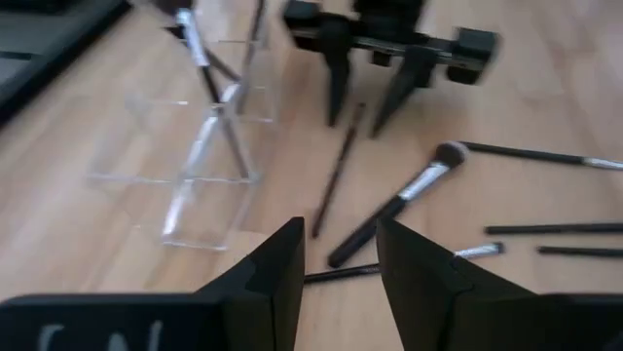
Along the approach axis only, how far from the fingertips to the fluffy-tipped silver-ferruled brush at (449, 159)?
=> Along the tool axis, the fluffy-tipped silver-ferruled brush at (449, 159) sits beyond the tool tip by 0.127 metres.
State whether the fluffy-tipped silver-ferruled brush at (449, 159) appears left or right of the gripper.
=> In the photo, the fluffy-tipped silver-ferruled brush at (449, 159) is found to the right of the gripper.
